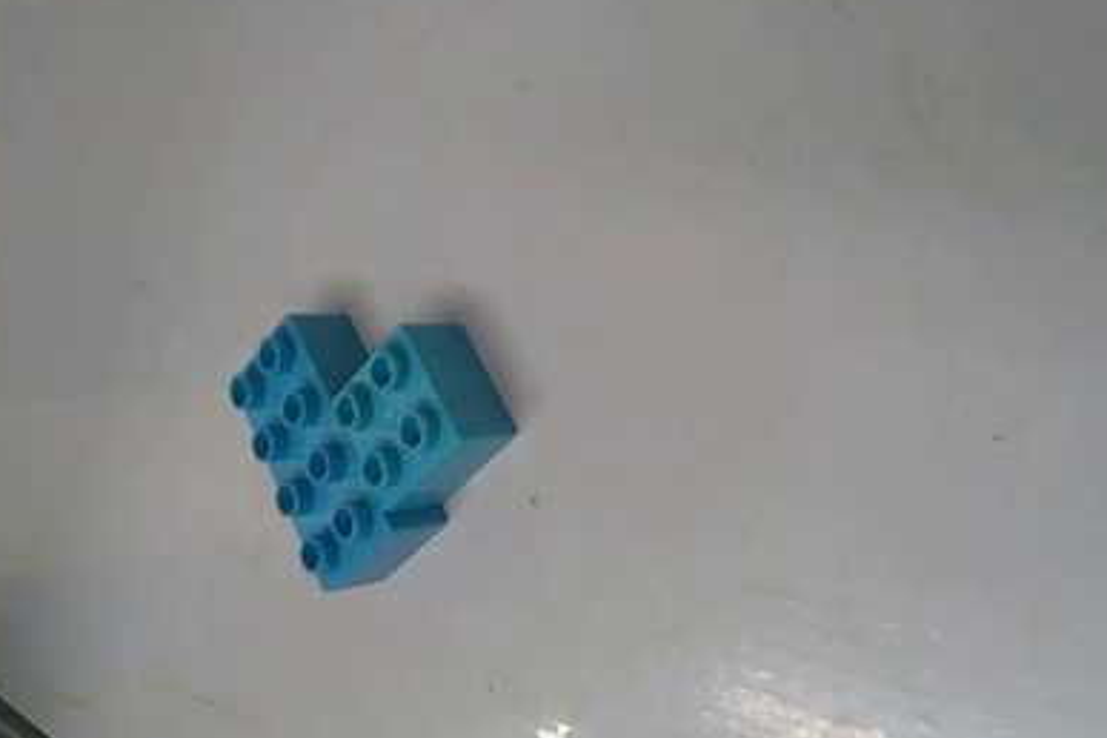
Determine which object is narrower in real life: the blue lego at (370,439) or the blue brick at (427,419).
the blue brick
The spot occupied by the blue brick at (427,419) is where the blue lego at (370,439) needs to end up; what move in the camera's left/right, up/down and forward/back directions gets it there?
right 1.4 centimeters; up 0.5 centimeters; back 1.6 centimeters
